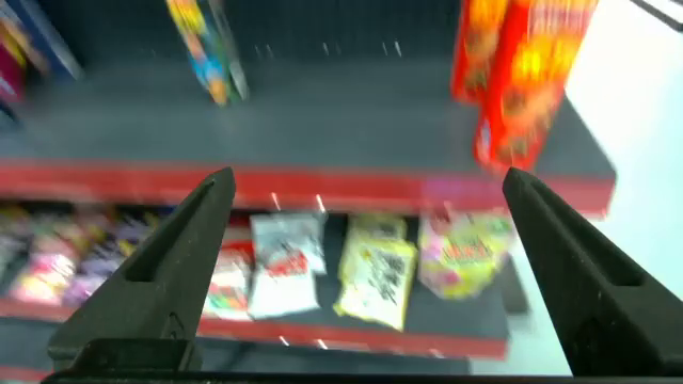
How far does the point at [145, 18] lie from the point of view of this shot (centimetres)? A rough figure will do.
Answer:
61 centimetres
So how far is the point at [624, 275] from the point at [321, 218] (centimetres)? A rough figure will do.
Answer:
78 centimetres
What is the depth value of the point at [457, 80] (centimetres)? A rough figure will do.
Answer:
48 centimetres
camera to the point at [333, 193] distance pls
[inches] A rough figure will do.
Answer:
16 inches
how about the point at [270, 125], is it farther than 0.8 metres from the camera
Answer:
nope
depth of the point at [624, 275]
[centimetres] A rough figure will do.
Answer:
8 centimetres
